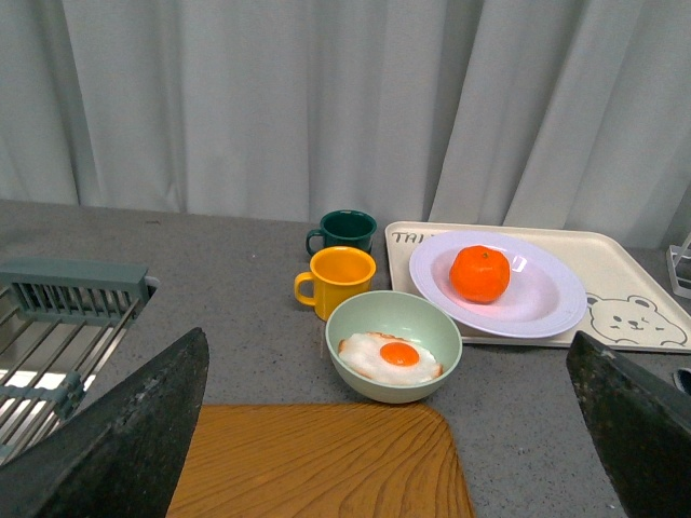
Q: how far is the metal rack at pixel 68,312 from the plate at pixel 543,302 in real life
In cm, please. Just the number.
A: 64.9
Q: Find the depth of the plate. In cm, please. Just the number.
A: 56.0
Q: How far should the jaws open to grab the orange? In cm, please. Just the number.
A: 7.1
